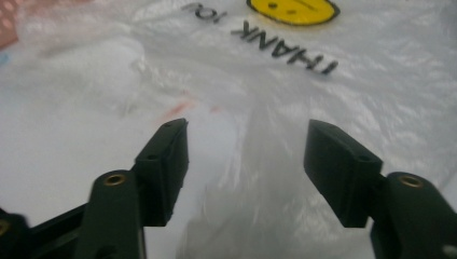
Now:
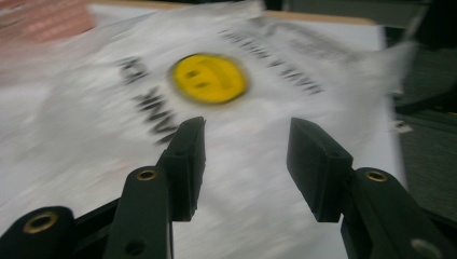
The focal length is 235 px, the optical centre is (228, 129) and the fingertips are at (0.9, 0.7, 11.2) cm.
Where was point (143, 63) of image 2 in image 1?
[209, 6]
